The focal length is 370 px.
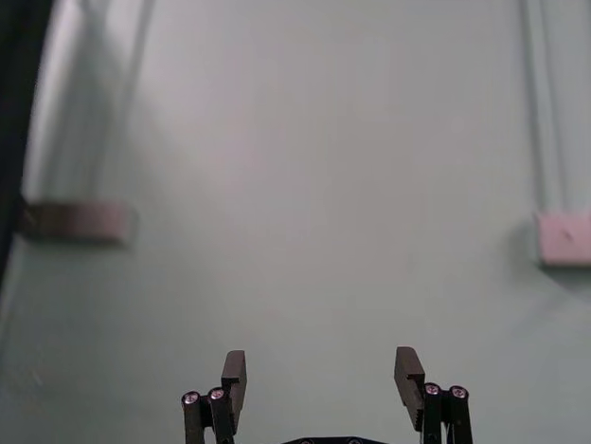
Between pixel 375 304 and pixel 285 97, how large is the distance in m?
0.48

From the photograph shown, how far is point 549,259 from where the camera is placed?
0.63 m

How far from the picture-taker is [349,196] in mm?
748

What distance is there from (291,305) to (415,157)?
1.245 ft

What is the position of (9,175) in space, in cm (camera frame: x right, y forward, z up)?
(-63.4, 81.9, 10.2)

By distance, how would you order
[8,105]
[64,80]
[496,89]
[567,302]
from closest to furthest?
[567,302]
[496,89]
[8,105]
[64,80]

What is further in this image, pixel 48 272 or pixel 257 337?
pixel 48 272

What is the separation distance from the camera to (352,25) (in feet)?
2.78

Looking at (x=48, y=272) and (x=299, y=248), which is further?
(x=48, y=272)

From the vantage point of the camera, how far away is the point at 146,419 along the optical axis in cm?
71.2

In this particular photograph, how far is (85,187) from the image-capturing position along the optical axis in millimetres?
871

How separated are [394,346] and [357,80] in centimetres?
55.2

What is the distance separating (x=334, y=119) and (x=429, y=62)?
234mm

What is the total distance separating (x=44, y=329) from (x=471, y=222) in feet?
2.99

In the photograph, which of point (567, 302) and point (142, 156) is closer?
point (567, 302)

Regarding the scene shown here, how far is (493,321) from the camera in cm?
64.7

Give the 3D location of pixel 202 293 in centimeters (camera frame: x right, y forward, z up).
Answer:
(-18.9, 75.5, -14.5)

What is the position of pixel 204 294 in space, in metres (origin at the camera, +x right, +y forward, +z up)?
(-0.185, 0.753, -0.147)

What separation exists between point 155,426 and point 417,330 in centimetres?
52.5

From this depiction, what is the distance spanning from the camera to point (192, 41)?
36.10 inches

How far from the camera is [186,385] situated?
71.6 centimetres

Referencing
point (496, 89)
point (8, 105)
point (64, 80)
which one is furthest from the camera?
point (64, 80)

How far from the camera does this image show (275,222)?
0.76 meters
